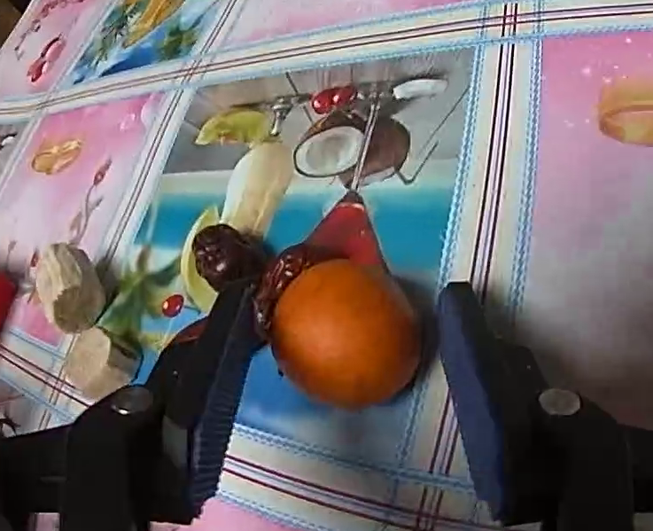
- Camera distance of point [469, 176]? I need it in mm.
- 143 millimetres
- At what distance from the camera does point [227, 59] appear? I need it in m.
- 0.224 metres
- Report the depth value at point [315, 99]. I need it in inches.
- 7.3 inches
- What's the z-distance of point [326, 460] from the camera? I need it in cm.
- 12.9 centimetres
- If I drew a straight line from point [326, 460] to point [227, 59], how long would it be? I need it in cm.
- 17.2 centimetres
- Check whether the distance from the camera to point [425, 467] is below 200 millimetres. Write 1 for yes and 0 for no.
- 1
